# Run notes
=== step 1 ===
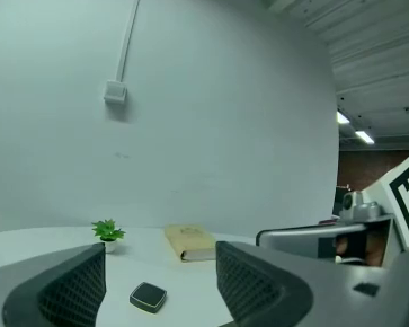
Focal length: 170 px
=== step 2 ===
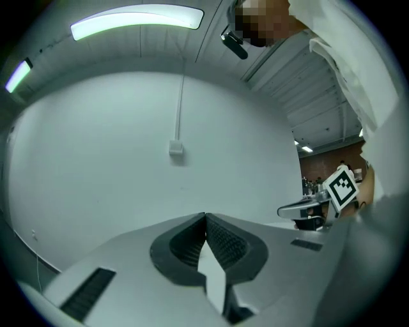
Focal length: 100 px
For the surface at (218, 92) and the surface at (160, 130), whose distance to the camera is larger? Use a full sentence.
Depth comparison of the surface at (218, 92) and the surface at (160, 130): the farther is the surface at (218, 92).

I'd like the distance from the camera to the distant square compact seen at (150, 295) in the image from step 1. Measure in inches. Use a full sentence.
Seen from the camera, the distant square compact seen at (150, 295) in the image from step 1 lies at a depth of 12.0 in.

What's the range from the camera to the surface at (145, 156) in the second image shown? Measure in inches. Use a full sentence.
Along the camera's viewing axis, the surface at (145, 156) in the second image shown is 23.0 in out.

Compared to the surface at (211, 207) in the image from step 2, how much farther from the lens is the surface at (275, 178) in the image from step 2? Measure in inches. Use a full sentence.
Depth-wise, the surface at (275, 178) in the image from step 2 exceeds the surface at (211, 207) in the image from step 2 by 11.2 in.

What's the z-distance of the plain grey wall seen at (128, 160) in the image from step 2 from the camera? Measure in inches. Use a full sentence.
The distance from the camera to the plain grey wall seen at (128, 160) in the image from step 2 is 21.3 in.

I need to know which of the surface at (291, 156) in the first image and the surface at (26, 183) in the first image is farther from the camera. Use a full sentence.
Of the surface at (291, 156) in the first image and the surface at (26, 183) in the first image, the camera is farther from the surface at (291, 156) in the first image.

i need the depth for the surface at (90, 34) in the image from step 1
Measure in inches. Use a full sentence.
Along the camera's viewing axis, the surface at (90, 34) in the image from step 1 is 22.8 in out.

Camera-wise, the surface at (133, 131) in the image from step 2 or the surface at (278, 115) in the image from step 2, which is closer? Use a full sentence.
Between the surface at (133, 131) in the image from step 2 and the surface at (278, 115) in the image from step 2, the lens is nearest to the surface at (133, 131) in the image from step 2.

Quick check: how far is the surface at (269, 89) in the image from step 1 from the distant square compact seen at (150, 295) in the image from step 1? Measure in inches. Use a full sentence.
The 3D distance between the surface at (269, 89) in the image from step 1 and the distant square compact seen at (150, 295) in the image from step 1 comes to 48.6 in.

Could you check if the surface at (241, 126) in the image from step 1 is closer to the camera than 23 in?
No.

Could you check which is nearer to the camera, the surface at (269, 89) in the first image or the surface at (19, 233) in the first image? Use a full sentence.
Of the two, the surface at (269, 89) in the first image and the surface at (19, 233) in the first image, the one nearest the camera is the surface at (19, 233) in the first image.

